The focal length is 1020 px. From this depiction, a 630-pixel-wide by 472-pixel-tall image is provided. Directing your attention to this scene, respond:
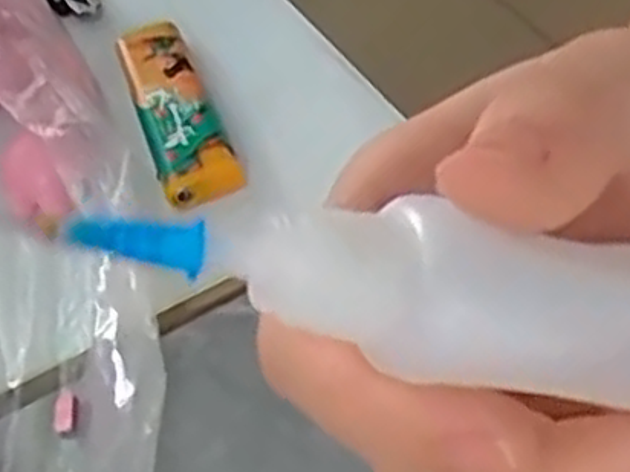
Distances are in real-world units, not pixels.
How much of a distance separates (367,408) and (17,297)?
0.555 feet

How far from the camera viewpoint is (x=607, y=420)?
0.439ft

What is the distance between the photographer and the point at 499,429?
0.415 ft

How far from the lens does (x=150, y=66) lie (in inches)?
12.80

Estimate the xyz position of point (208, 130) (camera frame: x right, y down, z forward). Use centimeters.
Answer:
(-3.2, -3.2, 30.3)

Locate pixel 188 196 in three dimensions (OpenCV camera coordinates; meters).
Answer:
(-0.037, -0.012, 0.293)

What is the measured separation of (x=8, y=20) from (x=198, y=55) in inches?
2.41

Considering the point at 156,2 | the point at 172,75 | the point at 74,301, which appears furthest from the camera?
the point at 156,2

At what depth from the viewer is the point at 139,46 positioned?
332mm

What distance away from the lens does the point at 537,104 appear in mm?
138

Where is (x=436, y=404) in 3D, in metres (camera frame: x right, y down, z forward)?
(0.015, 0.021, 0.129)

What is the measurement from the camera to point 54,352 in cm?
26.6

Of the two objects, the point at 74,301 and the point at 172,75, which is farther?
the point at 172,75

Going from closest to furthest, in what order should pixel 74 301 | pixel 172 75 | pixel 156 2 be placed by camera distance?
pixel 74 301
pixel 172 75
pixel 156 2

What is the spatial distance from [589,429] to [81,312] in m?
0.172

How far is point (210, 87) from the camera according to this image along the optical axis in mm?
320

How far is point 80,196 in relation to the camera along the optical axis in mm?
277

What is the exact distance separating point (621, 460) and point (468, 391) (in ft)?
0.073

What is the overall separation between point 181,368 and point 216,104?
92 mm

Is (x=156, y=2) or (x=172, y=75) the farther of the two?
(x=156, y=2)

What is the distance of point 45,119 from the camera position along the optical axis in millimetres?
288

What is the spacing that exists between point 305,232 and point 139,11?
0.853 feet
